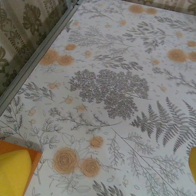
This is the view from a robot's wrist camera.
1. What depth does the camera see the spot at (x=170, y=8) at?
43.2 cm.
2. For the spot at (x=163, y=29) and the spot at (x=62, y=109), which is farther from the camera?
The spot at (x=163, y=29).
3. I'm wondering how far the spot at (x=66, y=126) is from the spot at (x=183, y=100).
21.8 cm.
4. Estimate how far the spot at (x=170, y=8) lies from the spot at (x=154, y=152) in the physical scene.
40.2 cm.
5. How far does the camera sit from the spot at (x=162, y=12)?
41.0 cm.
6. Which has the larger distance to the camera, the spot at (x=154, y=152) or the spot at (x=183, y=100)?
The spot at (x=183, y=100).
